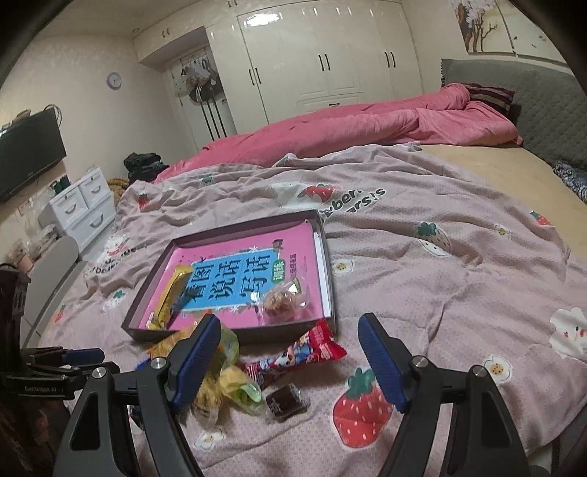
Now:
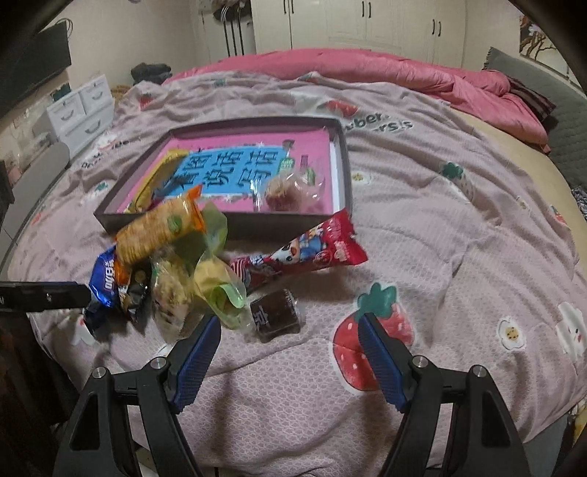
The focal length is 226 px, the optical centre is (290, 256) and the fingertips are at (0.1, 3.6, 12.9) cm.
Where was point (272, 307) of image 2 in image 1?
[282, 398]
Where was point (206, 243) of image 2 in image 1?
[224, 354]
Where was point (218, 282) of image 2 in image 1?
[239, 385]
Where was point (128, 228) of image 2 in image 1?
[159, 347]
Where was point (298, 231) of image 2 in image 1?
[294, 335]
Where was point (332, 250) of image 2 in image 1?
[318, 352]
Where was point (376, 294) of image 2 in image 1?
[359, 377]
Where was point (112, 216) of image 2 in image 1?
[140, 331]
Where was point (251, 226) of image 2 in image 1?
[257, 336]
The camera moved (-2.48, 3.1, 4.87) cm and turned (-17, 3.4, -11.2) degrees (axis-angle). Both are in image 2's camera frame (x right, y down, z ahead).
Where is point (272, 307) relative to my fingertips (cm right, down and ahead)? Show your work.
Match in image 1: (282, 398)
Lens distortion: too large to triangulate
Depth by eye ≈ 14.2 cm
Right of the camera = (x - centre x) * depth / focal length = (272 - 290) * 14.2 / 226 = -1.1 cm
Down from the camera = (y - centre y) * depth / focal length = (307 - 256) * 14.2 / 226 = 3.2 cm
Offset = (right, down, depth) - fingertips = (-1.1, 3.2, 14.2) - (0.1, 3.6, 12.9) = (-1.2, -0.4, 1.3) cm
Between the fingers? maybe
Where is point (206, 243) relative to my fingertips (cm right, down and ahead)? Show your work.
Match in image 1: (224, 354)
Lens distortion: too large to triangulate
Depth by eye ≈ 16.3 cm
Right of the camera ≈ -6.4 cm
Down from the camera ≈ -1.0 cm
Offset = (right, down, depth) - fingertips = (-6.4, -1.0, 16.3) - (0.1, 3.6, 12.9) = (-6.5, -4.6, 3.4) cm
Between the fingers? no
